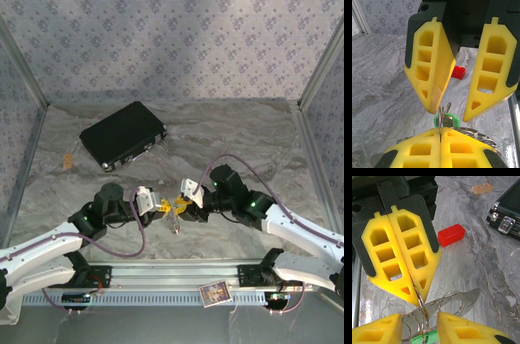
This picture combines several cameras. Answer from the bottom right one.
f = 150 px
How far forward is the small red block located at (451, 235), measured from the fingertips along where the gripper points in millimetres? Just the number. 273
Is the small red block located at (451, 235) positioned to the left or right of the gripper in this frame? right
